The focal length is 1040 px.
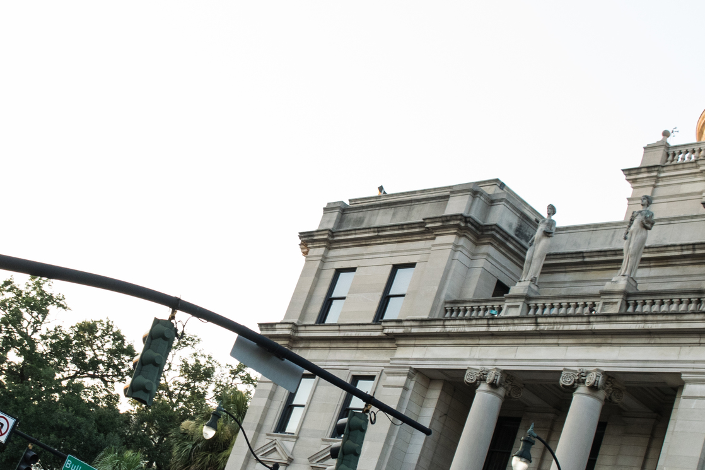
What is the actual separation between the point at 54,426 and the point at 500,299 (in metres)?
22.8

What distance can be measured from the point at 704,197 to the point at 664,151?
302cm

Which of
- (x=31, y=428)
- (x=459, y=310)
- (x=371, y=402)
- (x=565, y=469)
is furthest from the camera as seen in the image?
(x=31, y=428)

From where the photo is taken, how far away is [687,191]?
3740 centimetres

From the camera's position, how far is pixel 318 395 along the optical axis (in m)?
37.3

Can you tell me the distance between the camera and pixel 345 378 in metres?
37.4

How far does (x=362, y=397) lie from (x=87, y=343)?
1615 inches

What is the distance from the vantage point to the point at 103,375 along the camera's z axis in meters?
53.1

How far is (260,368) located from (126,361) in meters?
41.5

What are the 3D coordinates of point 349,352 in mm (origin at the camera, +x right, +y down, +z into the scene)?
(-148, 4260, 37626)

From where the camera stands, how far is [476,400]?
3276 cm

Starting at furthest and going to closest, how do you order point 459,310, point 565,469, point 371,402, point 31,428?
point 31,428 → point 459,310 → point 565,469 → point 371,402

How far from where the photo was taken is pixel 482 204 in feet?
124

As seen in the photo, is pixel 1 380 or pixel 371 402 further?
pixel 1 380

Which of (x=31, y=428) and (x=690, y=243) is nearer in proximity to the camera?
(x=690, y=243)

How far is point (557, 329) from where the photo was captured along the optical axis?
104ft

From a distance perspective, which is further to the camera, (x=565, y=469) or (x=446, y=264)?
(x=446, y=264)

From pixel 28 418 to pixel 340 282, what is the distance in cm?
1643

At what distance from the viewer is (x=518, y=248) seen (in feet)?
126

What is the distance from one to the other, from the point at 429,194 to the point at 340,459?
24.9 metres

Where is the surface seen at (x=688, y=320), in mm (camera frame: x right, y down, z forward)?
(8877, 2316, 28933)

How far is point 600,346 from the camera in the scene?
3065 cm

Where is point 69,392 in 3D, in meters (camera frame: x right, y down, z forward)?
(-13.93, 7.78, 49.72)
